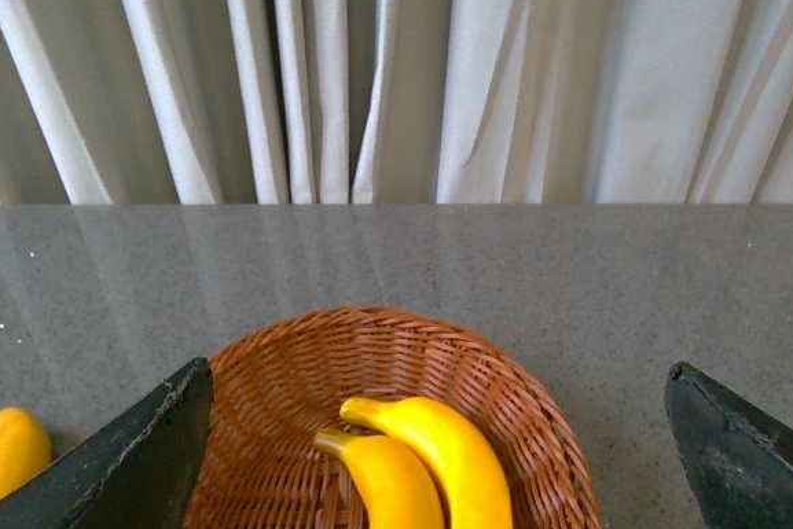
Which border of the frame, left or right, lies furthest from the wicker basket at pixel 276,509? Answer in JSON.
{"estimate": "right"}

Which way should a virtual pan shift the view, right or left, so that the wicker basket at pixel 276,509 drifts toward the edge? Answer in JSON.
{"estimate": "right"}

